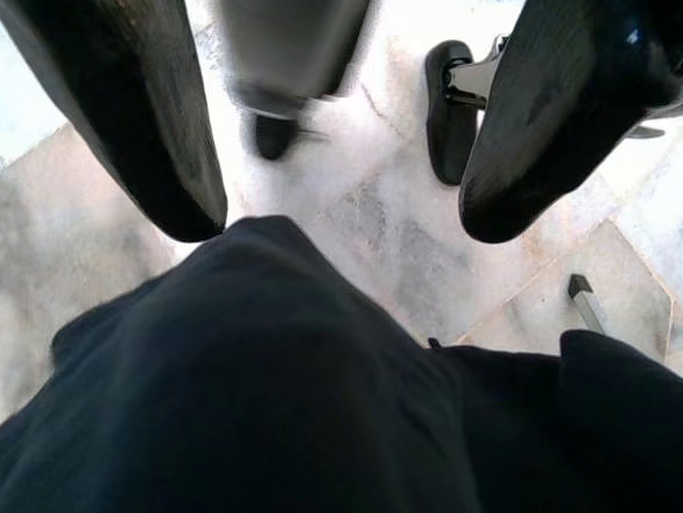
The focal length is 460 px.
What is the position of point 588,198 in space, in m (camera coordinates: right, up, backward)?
(0.356, 0.083, -0.675)

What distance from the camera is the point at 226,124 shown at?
2.024 feet

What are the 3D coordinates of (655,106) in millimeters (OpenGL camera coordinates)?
(42, 20, -63)

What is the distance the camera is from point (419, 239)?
65.3cm

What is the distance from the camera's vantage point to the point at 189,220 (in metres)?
0.087

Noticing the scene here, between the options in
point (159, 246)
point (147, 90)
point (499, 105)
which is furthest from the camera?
point (159, 246)

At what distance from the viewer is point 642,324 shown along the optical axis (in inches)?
27.12

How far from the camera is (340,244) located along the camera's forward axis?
0.641 meters

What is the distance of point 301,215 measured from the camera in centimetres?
63.2

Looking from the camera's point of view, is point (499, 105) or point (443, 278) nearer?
point (499, 105)

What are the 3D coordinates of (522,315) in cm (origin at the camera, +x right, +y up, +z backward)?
(26.0, -8.5, -67.0)

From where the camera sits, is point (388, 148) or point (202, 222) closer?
point (202, 222)

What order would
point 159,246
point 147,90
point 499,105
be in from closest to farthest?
point 147,90
point 499,105
point 159,246

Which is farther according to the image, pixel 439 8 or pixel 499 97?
pixel 439 8

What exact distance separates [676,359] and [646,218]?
0.219 meters

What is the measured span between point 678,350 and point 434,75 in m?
0.548

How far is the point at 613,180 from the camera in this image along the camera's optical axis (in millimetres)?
678

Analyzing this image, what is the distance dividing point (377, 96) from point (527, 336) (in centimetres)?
40.2

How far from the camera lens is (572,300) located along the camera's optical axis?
2.193 ft

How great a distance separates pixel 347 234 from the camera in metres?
0.642

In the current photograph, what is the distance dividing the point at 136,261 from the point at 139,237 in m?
0.033

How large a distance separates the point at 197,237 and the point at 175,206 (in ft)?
0.057
